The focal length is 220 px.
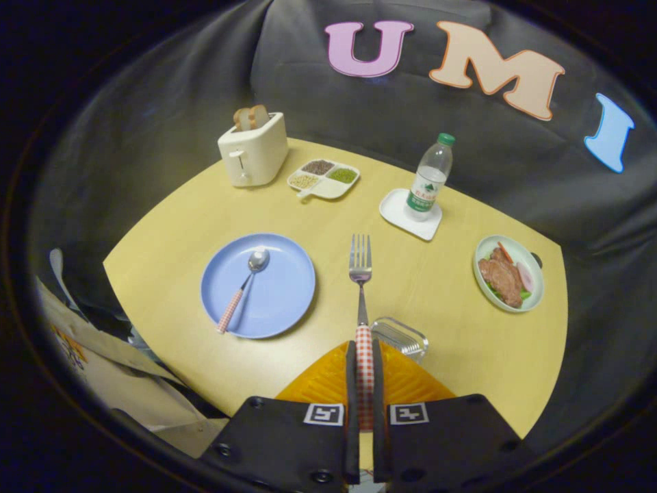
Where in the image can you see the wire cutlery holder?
(400, 337)

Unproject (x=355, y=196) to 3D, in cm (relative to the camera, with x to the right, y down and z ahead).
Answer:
(6.4, -14.5, 54.6)

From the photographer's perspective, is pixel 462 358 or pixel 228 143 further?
pixel 228 143

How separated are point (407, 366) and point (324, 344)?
0.856ft

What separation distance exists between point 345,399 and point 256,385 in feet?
1.00

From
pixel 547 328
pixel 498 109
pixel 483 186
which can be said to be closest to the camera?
pixel 547 328

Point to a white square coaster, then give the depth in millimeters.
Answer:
(411, 215), 478 millimeters

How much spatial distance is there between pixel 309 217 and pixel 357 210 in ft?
0.37

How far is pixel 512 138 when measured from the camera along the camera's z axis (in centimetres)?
39.0

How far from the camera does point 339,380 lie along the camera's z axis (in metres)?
0.09

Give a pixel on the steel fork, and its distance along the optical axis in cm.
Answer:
[360,277], 21.7 cm

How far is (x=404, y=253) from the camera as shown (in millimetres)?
435

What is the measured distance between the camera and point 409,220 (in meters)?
0.49

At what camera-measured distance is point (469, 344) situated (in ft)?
0.99

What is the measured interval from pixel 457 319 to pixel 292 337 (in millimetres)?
294

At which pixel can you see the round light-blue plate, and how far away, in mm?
(258, 285), 389 mm

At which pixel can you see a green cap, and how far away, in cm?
(446, 140), 31.9 cm

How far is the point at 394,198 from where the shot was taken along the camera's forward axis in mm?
532

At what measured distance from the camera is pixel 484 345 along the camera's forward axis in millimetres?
296

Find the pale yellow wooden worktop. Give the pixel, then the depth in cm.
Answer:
(184, 219), 52.1 cm

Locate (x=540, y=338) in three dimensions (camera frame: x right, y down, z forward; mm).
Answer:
(439, 226, 272)

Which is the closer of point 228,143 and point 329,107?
point 228,143

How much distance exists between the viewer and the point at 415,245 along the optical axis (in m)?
0.45
